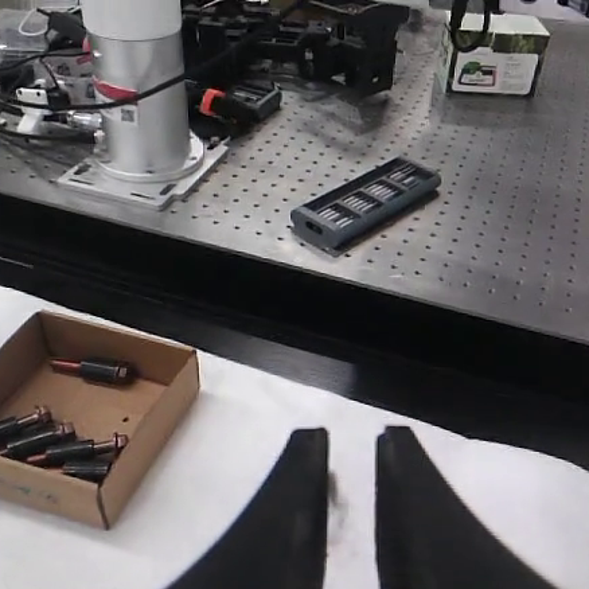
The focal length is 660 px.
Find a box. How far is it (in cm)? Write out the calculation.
Location: (18, 382)
Edges: (28, 506), (83, 320)
Span in the image = sqrt((83 - 28)**2 + (506 - 320)**2) = 194 px
True span ~ 15.7 cm
Depth = focal length * true span / span in the image = 660 * 15.7 / 194 = 53.4 cm
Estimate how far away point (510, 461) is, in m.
0.559
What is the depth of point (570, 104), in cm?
106.4
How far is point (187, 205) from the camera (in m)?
0.723
